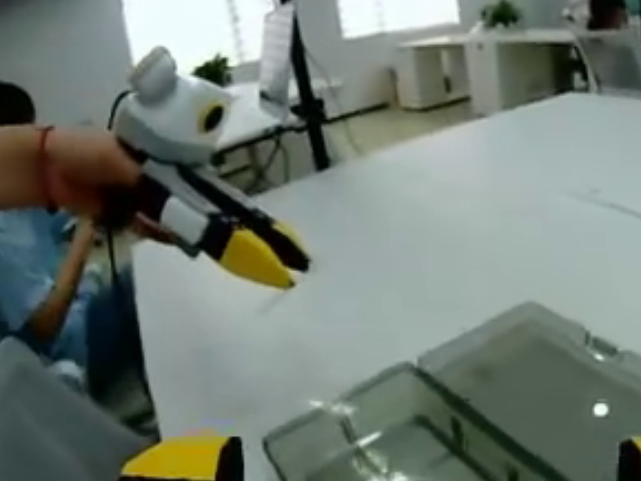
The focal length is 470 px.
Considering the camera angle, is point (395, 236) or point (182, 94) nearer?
point (182, 94)

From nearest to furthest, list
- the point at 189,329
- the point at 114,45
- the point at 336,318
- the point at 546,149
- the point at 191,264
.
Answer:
the point at 336,318 < the point at 189,329 < the point at 191,264 < the point at 546,149 < the point at 114,45

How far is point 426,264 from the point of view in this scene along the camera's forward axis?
1.663 ft

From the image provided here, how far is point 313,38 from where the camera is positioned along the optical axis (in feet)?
16.03

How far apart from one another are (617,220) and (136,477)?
1.802 ft

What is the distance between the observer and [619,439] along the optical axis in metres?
0.21

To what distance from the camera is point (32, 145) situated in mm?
312

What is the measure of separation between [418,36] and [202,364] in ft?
18.21

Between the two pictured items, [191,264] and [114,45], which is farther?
[114,45]

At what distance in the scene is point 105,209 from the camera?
1.131 ft

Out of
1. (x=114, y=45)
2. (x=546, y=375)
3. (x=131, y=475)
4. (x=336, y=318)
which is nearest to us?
(x=131, y=475)

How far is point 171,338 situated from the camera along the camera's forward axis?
0.51 m

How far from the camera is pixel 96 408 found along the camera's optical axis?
325mm

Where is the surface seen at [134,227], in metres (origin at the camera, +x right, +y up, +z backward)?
(-0.159, 0.010, -0.376)

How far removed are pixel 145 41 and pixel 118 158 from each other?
489.1 centimetres

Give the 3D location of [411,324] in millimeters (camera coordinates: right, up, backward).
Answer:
(82, -78, -420)

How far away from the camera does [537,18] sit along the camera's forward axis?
5509 millimetres

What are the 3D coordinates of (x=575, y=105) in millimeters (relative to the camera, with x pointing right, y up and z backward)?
(623, 345, -1012)

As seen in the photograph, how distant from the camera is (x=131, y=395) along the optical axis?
99.1 centimetres

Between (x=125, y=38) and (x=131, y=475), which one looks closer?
(x=131, y=475)

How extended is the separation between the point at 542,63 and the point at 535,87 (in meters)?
0.25

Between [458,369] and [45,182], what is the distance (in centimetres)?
34.2

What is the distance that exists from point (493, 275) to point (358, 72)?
16.706 feet
